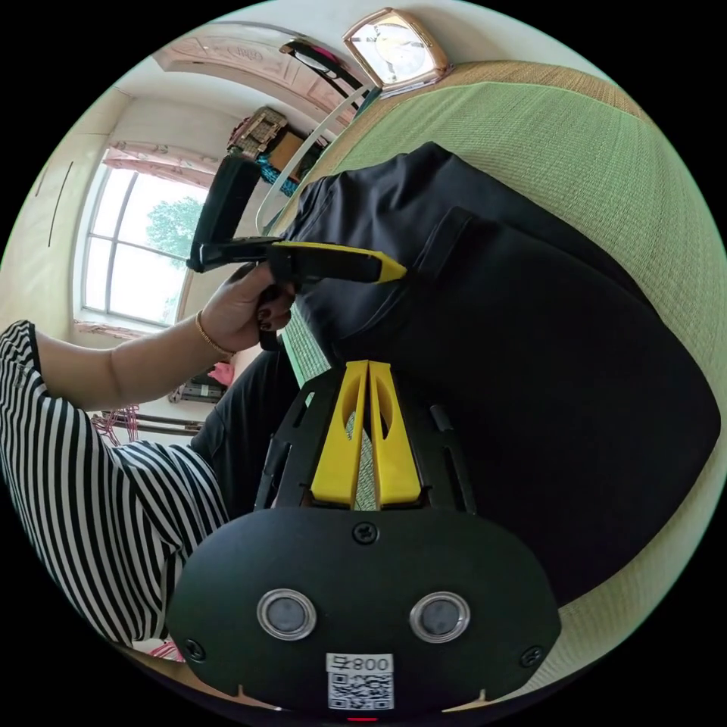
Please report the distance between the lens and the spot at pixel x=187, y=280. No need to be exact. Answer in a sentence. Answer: Along the camera's viewing axis, the spot at pixel x=187, y=280 is 2168 mm out.
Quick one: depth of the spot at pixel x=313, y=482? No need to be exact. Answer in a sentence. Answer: The spot at pixel x=313, y=482 has a depth from the camera of 62 mm.
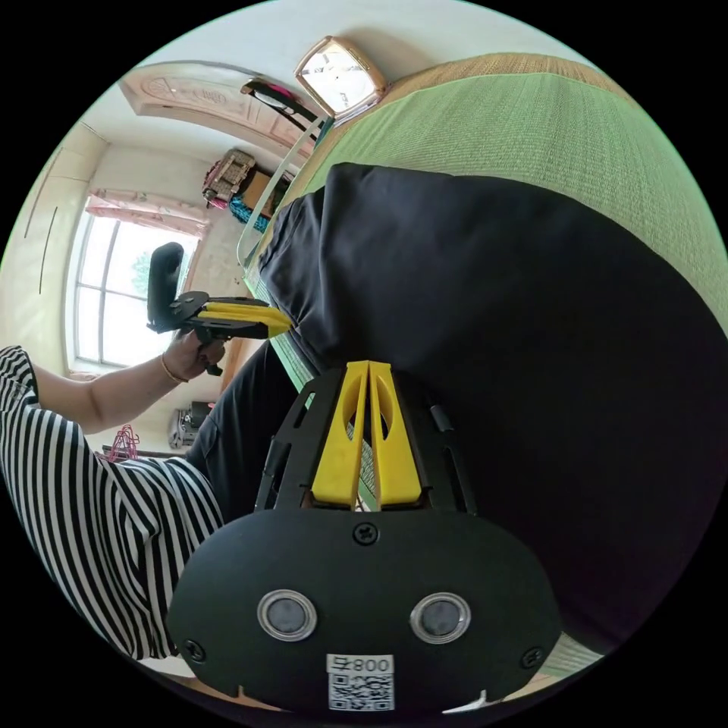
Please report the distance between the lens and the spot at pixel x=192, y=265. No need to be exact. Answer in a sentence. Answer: Along the camera's viewing axis, the spot at pixel x=192, y=265 is 1979 mm out.
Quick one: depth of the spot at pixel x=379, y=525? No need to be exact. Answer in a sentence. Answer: The spot at pixel x=379, y=525 has a depth from the camera of 46 mm.
